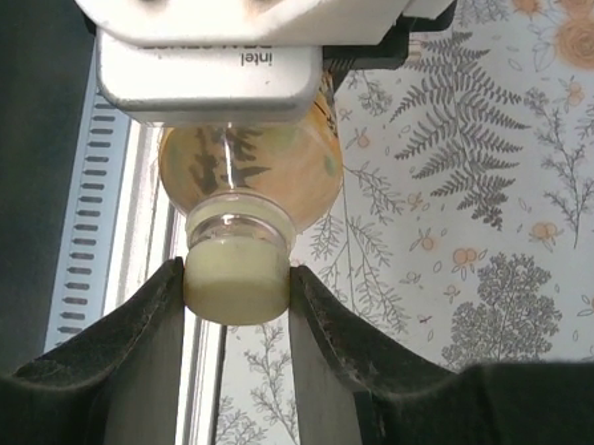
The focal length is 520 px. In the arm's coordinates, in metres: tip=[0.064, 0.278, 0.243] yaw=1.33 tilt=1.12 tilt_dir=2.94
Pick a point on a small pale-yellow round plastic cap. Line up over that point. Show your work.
Small pale-yellow round plastic cap: at (237, 275)
Where the gripper would land: (238, 275)
Error right in the picture ≈ 0.000 m
Error up in the picture ≈ -0.001 m
Picture right, in the arm's axes = (cos(yaw), sin(yaw)) = (cos(1.33), sin(1.33)) = (0.238, 0.971)
Picture up, in the arm's axes = (-sin(yaw), cos(yaw)) = (-0.971, 0.238)
Move = error right * picture right + error up * picture up = 0.000 * (0.238, 0.971) + (-0.001) * (-0.971, 0.238) = (0.001, 0.000) m
Goal = tip + move = (0.064, 0.278) + (0.001, 0.000) = (0.065, 0.278) m
Distance to move = sqrt(0.001^2 + 0.000^2) = 0.001 m
Lined up before moving (within 0.02 m)? 0.001 < 0.02, so yes
